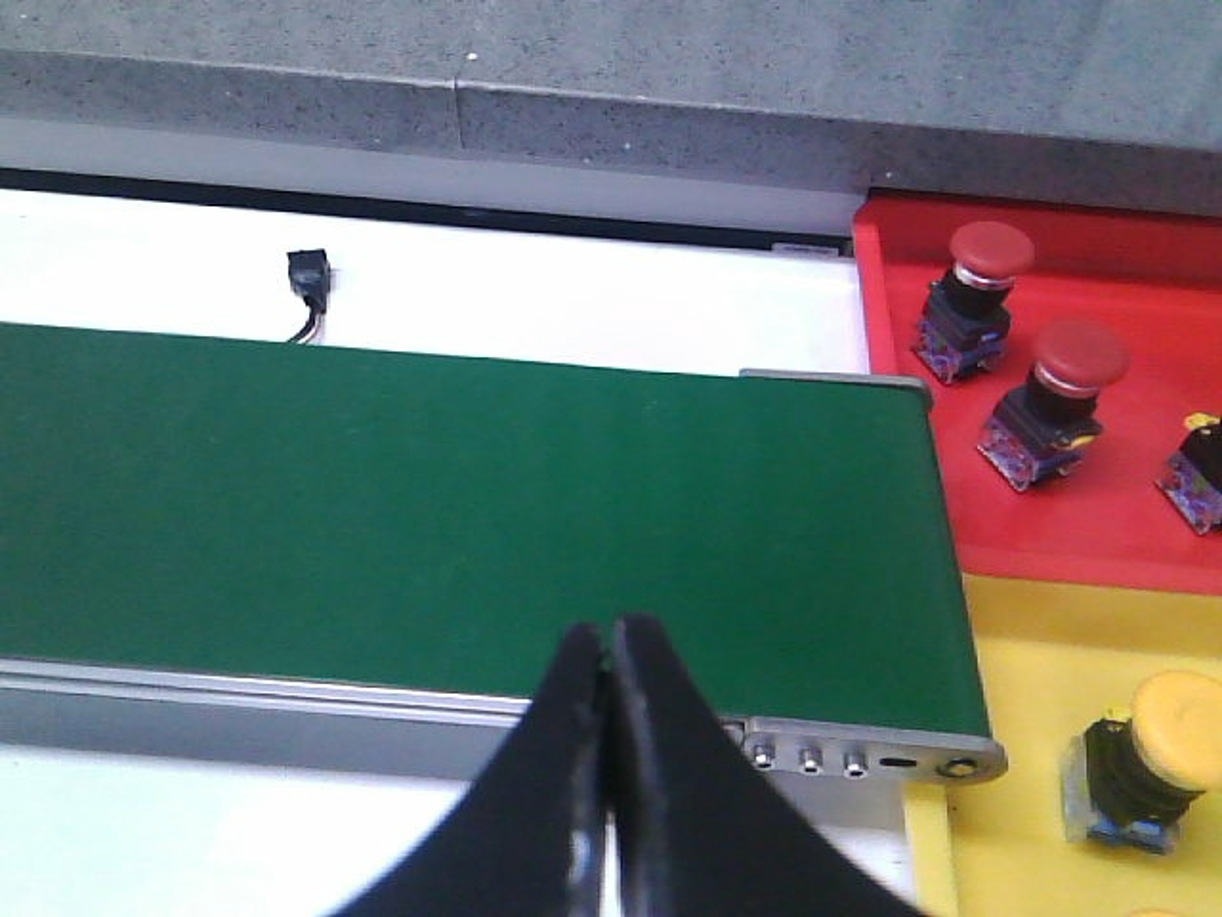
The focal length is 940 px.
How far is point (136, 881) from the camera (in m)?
0.321
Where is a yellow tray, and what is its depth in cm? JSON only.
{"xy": [1066, 650], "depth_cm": 38.4}
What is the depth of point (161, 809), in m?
0.338
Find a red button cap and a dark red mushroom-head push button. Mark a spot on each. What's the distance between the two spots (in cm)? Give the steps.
Red button cap: at (995, 249), depth: about 43.2 cm
Dark red mushroom-head push button: at (965, 319), depth: about 45.5 cm
Offset across the image: about 3.0 cm
Depth offset = 45.5 - 43.2 = 2.3 cm
Distance = sqrt(offset across the image^2 + depth offset^2) = sqrt(3.0^2 + 2.3^2) = 3.8 cm
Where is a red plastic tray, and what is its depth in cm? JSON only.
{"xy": [1138, 272], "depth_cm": 52.9}
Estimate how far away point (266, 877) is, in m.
0.323
